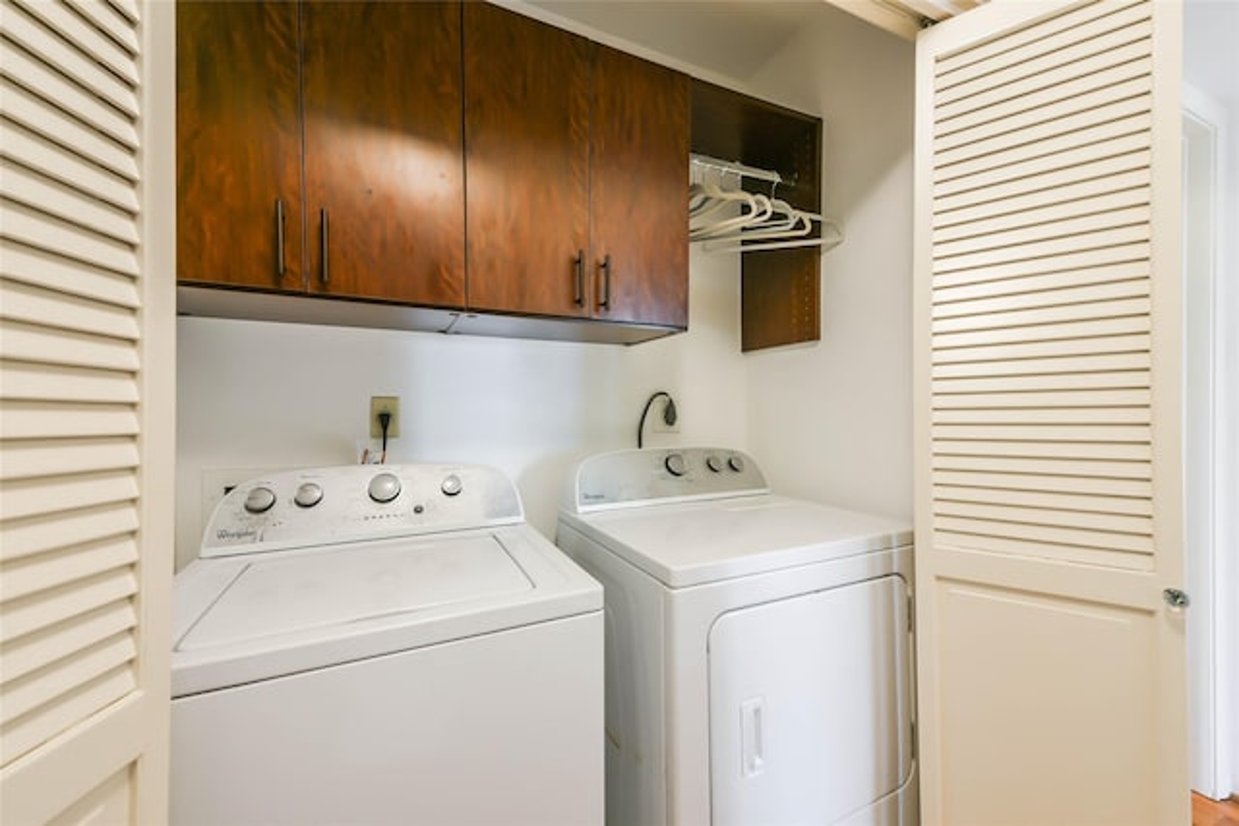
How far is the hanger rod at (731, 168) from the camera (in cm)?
179.1
